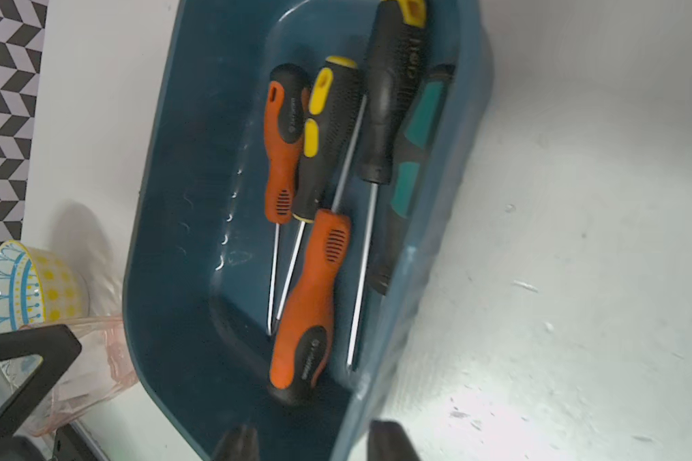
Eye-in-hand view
[INFO] the orange-and-black screwdriver at [301, 352] distance along gripper axis: 11.4 cm
[INFO] TCP lateral offset to the orange-and-black-handled screwdriver at [287, 90]: 0.2 cm left
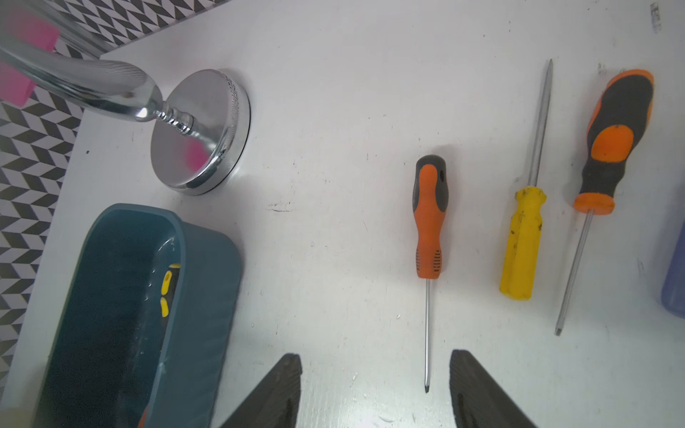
[INFO] the orange-and-grey-handled screwdriver at [429, 199] distance along gripper axis: 9.5 cm
[INFO] TCP lateral offset to the teal storage box at [125, 366]: 27.4 cm left
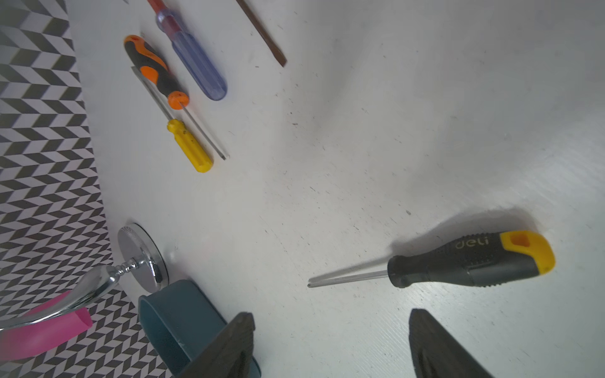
[INFO] the orange-and-grey-handled screwdriver at [150, 65] distance along gripper axis: 18.2 cm
[INFO] TCP lateral offset to the orange-and-grey-handled screwdriver at [150, 65]: 17.5 cm left
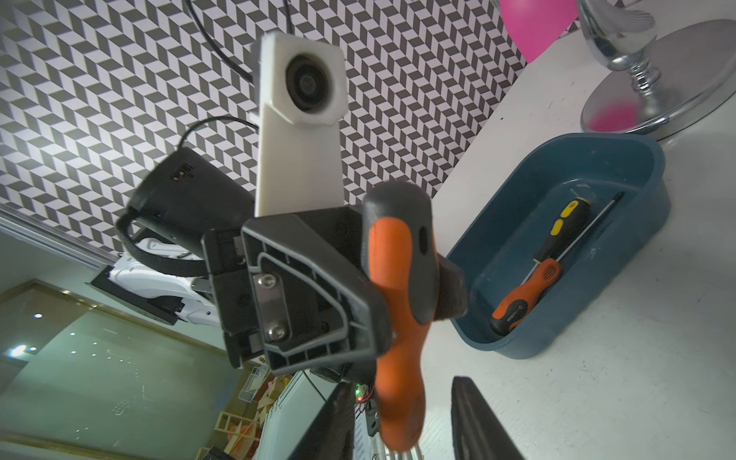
[INFO] the orange-and-grey-handled screwdriver at [517, 304] distance along gripper axis: 16.3 cm
[INFO] TCP lateral offset to the orange-and-grey-handled screwdriver at [517, 304]: 13.8 cm right
